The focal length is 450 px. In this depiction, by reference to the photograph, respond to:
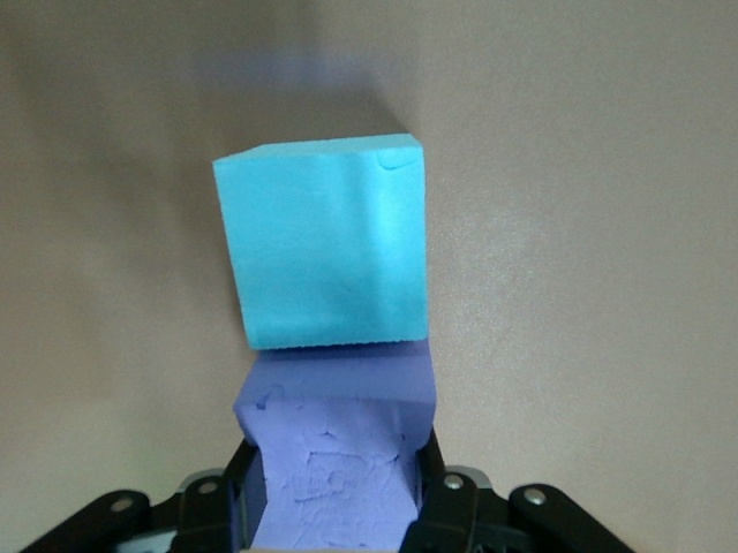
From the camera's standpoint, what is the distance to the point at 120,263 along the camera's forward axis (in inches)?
7.77

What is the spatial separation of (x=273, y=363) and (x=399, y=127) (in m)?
0.102

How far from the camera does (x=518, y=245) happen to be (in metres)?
0.192

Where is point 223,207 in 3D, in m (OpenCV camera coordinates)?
(-0.043, -0.021, 0.130)

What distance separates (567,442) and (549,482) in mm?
27

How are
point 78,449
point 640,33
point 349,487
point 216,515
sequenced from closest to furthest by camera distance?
1. point 216,515
2. point 349,487
3. point 640,33
4. point 78,449

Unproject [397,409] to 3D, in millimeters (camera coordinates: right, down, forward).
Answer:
(7, 39, 131)

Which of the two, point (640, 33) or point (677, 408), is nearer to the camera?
point (640, 33)

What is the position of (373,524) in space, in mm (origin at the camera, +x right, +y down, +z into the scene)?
(0, 81, 145)

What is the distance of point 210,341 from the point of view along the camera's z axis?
21.1cm

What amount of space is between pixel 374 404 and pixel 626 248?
5.34 inches

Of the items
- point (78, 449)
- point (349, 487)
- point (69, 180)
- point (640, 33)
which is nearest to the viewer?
point (349, 487)

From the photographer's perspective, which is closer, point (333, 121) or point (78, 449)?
point (333, 121)

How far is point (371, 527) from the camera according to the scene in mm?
145

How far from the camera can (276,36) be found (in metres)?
0.165

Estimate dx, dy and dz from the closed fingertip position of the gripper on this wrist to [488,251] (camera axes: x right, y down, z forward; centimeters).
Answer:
(6.1, -7.1, 3.0)

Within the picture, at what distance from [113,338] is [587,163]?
0.226 m

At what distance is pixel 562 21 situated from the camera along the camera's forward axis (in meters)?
0.162

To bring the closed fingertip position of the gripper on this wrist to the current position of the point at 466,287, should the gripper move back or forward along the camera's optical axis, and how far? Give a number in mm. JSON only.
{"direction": "forward", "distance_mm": 36}

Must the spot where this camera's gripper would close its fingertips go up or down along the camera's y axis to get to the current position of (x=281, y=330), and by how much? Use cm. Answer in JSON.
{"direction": "up", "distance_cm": 4.3}

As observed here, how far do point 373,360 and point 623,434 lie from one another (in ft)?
0.530

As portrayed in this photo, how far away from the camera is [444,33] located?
16.4 cm

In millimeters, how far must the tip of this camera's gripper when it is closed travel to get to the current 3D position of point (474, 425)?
90

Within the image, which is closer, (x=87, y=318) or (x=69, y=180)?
(x=69, y=180)

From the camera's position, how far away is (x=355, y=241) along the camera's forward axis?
0.433 feet

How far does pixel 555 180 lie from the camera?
18.2 centimetres

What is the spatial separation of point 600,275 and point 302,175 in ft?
0.469
